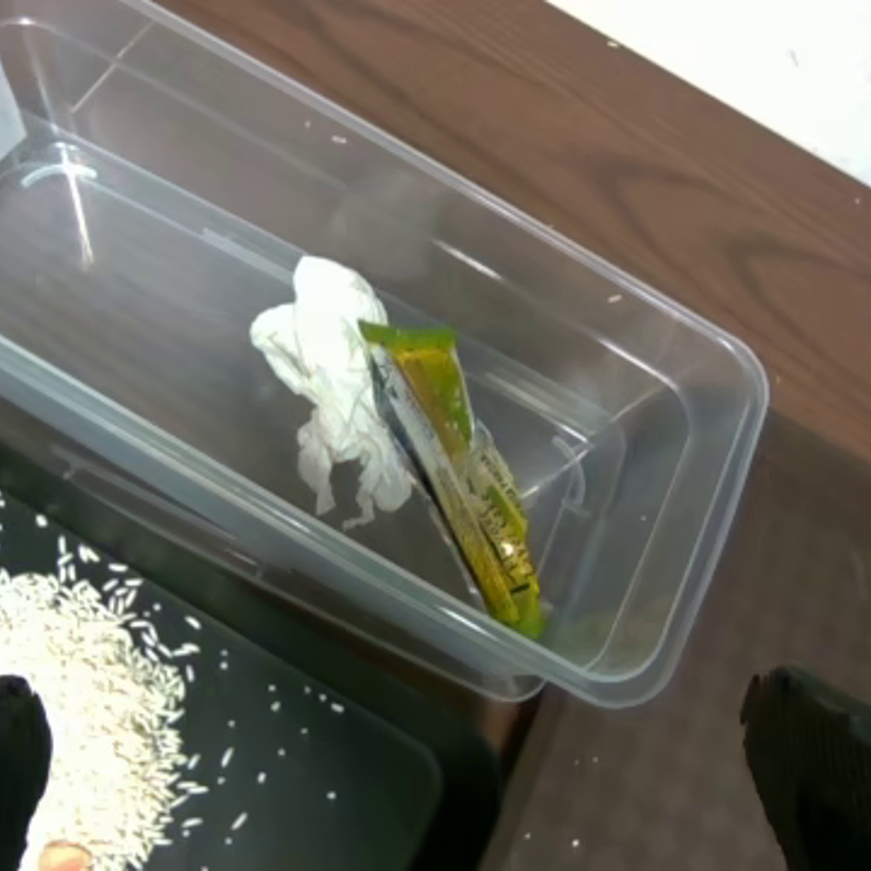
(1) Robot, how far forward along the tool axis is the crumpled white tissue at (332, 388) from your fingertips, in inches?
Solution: 8.3in
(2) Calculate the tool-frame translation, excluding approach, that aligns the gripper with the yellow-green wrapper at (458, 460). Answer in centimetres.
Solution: 2.6cm right; 6.9cm down
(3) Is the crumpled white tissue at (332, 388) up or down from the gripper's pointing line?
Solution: down
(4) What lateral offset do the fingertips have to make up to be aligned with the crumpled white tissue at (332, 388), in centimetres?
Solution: 2.2cm left
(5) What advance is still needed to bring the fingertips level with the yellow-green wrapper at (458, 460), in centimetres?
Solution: 19.6cm
